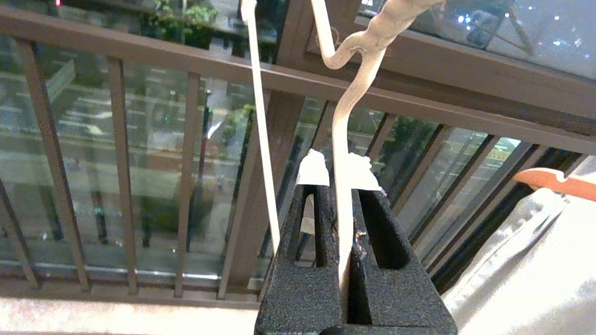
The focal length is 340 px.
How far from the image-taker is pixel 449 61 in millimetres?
575

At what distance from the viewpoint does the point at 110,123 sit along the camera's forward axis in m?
0.645

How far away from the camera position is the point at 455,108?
25.09 inches

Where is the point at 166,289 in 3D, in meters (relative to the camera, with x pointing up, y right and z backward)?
(-0.387, -0.414, -1.053)

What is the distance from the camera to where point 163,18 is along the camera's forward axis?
522 mm

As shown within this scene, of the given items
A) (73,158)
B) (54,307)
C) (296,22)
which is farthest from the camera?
(54,307)

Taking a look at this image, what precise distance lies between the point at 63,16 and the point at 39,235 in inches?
24.68

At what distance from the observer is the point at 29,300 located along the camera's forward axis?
0.968m

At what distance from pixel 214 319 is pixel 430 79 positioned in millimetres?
928

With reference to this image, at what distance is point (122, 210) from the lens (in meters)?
0.812

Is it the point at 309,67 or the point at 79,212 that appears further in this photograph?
the point at 79,212

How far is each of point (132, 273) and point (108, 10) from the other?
0.729 m

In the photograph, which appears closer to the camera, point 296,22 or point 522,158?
point 296,22

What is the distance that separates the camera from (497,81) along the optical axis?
60.8cm

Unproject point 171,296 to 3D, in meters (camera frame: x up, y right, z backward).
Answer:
(-0.402, -0.396, -1.039)

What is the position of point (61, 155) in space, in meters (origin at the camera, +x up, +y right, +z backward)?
(0.024, -0.479, -0.685)

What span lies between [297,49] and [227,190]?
0.398 metres

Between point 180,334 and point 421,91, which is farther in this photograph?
point 180,334

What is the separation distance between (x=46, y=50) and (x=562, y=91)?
911 mm

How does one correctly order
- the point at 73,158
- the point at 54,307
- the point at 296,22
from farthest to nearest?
the point at 54,307 → the point at 73,158 → the point at 296,22

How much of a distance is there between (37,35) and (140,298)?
0.789 metres

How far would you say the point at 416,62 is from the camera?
22.50 inches

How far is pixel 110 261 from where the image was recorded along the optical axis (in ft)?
3.269
